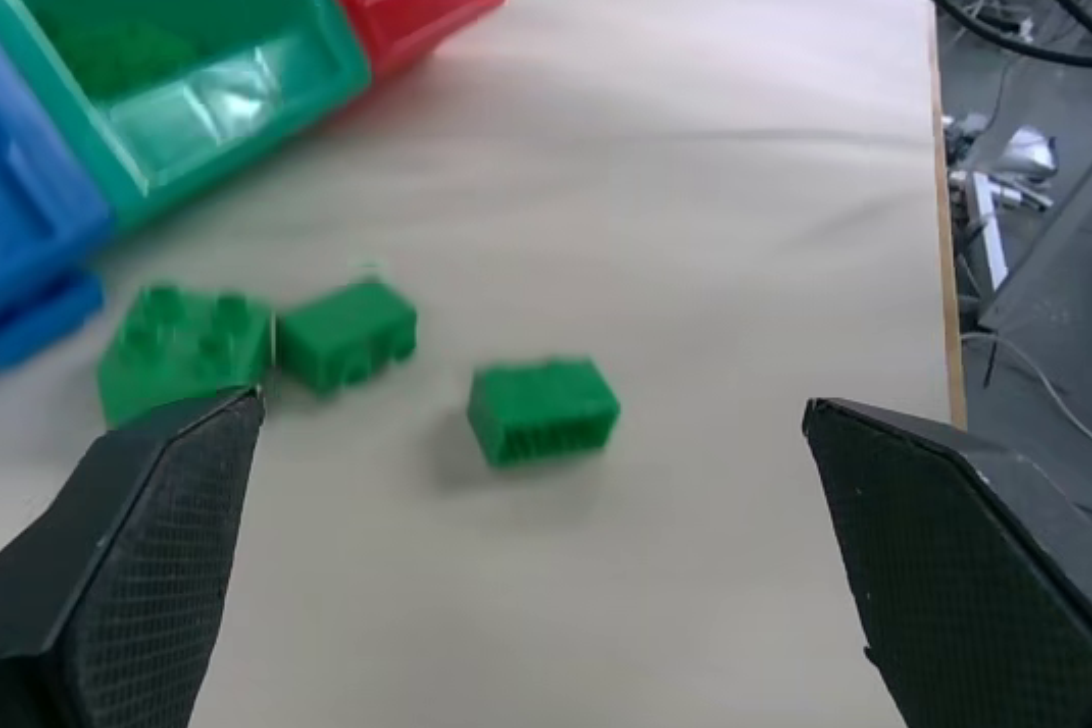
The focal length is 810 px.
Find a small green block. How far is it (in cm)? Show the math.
Position in the image: (539, 410)
Endpoints: (471, 421), (615, 396)
Span in pixels = √((615 − 471)² + (421 − 396)²) = 146 px
Physical span ≈ 3.4 cm
Depth = focal length × physical span / span in pixels = 810 × 3.4 / 146 = 18.9 cm
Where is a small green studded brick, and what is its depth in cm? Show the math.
Position in the image: (339, 339)
Endpoints: (279, 366), (414, 308)
Span in pixels = √((414 − 279)² + (366 − 308)²) = 147 px
Physical span ≈ 3.6 cm
Depth = focal length × physical span / span in pixels = 810 × 3.6 / 147 = 19.8 cm
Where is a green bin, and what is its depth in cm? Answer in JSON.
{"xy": [180, 47], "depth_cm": 26.6}
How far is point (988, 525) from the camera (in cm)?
6.7
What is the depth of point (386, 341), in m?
0.20
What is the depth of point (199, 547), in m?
0.08
